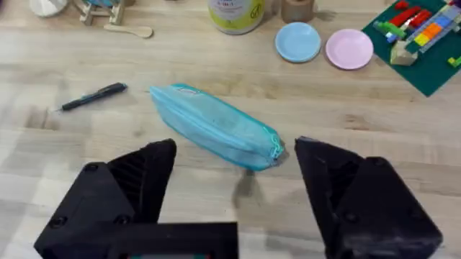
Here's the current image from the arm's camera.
The bag: how wide?
A: 13.4 inches B: 6.6 inches C: 3.2 inches D: 27.2 inches
C
How long is it, the bag?
A: 9.4 inches B: 4.9 inches C: 2.6 inches
A
Which is nearer to us in this shot, the pen or the bag?
A: the pen B: the bag
B
